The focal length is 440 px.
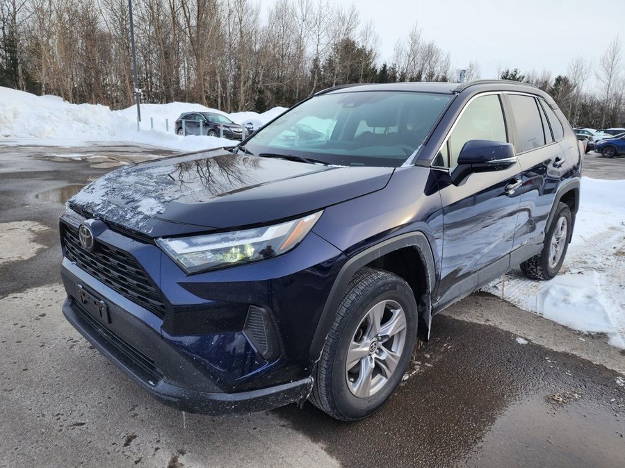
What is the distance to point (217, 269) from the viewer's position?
5.72 feet

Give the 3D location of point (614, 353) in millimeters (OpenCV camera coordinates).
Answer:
(2117, 836, 3118)

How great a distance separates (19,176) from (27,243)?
562cm

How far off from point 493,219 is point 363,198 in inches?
51.2

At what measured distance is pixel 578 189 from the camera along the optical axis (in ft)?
14.5

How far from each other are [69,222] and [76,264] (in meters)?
0.23

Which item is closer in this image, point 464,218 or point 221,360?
point 221,360

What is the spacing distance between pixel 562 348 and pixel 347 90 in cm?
253

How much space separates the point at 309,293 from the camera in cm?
180

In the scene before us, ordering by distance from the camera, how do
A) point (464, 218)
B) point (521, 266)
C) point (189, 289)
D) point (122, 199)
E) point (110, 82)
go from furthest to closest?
1. point (110, 82)
2. point (521, 266)
3. point (464, 218)
4. point (122, 199)
5. point (189, 289)

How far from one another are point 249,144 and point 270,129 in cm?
27

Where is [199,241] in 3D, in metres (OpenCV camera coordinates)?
(-0.45, 0.03, 1.77)

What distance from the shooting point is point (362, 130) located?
3047 millimetres

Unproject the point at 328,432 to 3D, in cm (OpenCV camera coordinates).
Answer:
(8, 99, 221)

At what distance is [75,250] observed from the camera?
237 centimetres

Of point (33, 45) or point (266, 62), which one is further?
point (266, 62)

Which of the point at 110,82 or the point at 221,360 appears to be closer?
the point at 221,360

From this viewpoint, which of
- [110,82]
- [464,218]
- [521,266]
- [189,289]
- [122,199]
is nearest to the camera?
[189,289]

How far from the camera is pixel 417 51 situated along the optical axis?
56295mm

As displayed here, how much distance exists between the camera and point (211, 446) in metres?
2.10

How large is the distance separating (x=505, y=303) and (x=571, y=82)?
65.7 m

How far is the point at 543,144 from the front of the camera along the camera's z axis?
3730mm

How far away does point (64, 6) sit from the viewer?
111 ft
